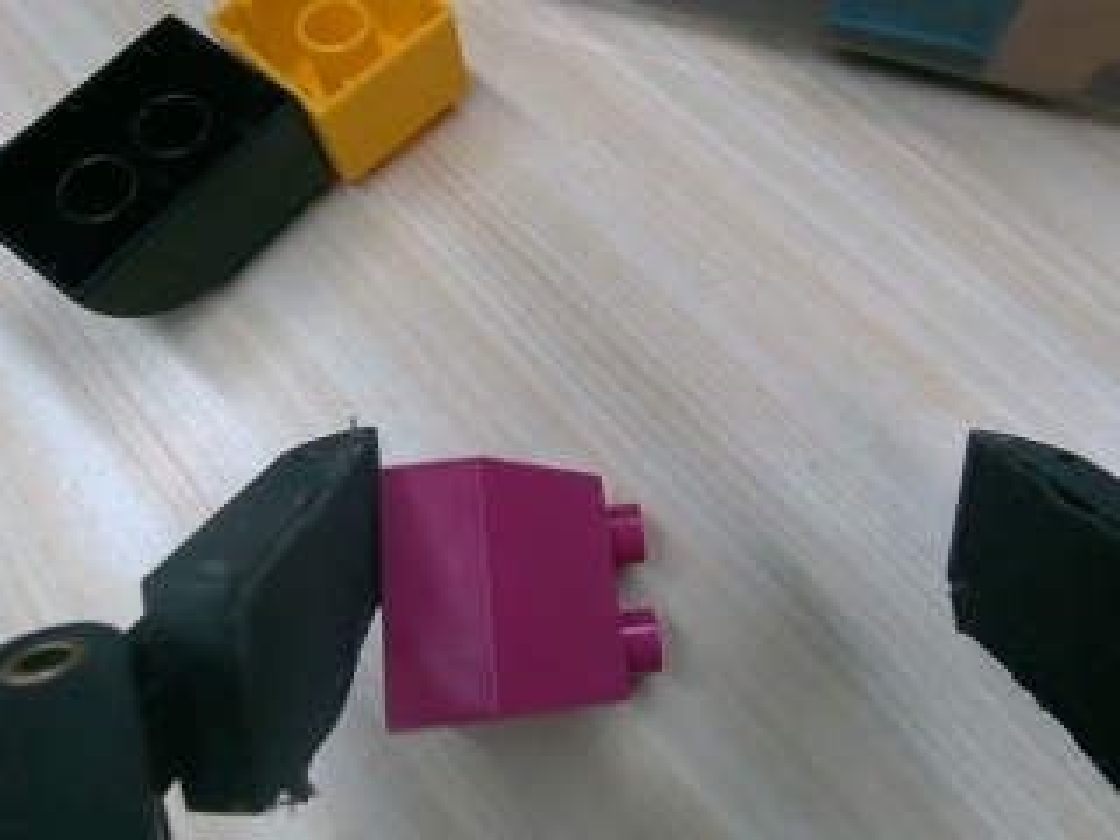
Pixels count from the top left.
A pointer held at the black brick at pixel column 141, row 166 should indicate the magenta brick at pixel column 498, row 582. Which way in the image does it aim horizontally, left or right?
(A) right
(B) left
(A) right
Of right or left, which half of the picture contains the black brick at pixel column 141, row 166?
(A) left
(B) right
(A) left
